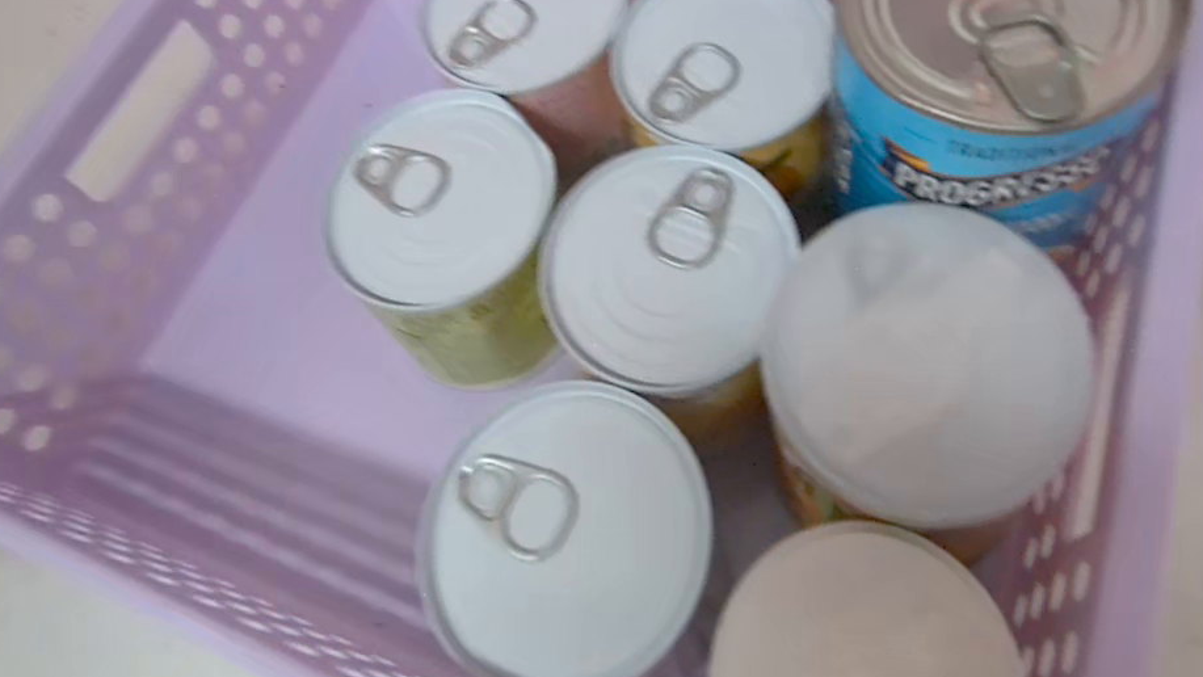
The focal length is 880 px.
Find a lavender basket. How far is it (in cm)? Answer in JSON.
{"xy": [127, 383], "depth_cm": 32.6}
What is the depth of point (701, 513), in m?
0.225
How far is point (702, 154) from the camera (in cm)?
27.4
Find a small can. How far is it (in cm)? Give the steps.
Pixel: (564, 514)
Opposite edges: (417, 550), (713, 550)
Apparent size = 713 - 417 = 296 px
True size: about 7.7 cm
Distance = focal length * true size / apparent size = 880 * 7.7 / 296 = 22.9 cm
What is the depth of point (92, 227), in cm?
30.0
